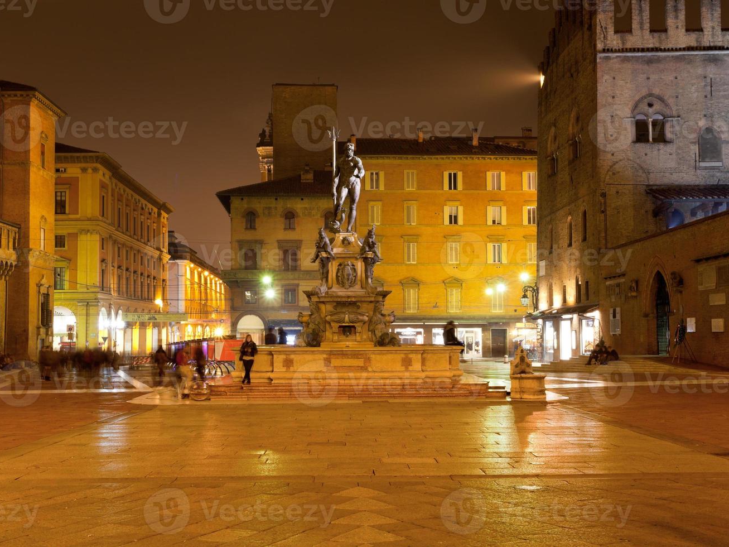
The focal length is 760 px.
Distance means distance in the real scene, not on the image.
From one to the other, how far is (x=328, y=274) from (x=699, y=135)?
24.3 m

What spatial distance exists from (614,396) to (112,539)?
15.5m

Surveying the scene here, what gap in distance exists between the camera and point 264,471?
904cm

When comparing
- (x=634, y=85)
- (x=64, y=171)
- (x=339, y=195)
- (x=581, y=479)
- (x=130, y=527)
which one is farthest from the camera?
(x=64, y=171)

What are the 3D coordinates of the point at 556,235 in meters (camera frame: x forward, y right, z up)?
(46.36, 11.69, 2.33)

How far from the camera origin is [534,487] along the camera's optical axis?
811cm

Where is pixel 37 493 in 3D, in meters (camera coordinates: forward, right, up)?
(7.89, -3.43, -2.31)

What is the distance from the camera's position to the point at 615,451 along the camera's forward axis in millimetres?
10394

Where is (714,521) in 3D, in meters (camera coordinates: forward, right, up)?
(6.66, 3.06, -2.17)

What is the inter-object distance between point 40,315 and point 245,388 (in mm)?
31915

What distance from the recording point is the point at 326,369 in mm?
19800

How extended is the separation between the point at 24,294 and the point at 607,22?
3543 centimetres

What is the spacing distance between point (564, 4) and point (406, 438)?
125 feet

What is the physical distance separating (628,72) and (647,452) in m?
32.0

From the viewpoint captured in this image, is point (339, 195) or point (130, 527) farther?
point (339, 195)

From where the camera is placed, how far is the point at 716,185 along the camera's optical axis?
36874mm

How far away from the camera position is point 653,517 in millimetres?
6831

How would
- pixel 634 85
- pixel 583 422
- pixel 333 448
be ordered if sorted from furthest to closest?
pixel 634 85 → pixel 583 422 → pixel 333 448

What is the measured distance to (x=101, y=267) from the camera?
188 feet

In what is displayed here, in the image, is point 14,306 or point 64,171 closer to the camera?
point 14,306

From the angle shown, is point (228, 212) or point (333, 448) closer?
point (333, 448)

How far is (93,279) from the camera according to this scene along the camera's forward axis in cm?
5562

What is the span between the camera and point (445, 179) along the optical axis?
5716 centimetres
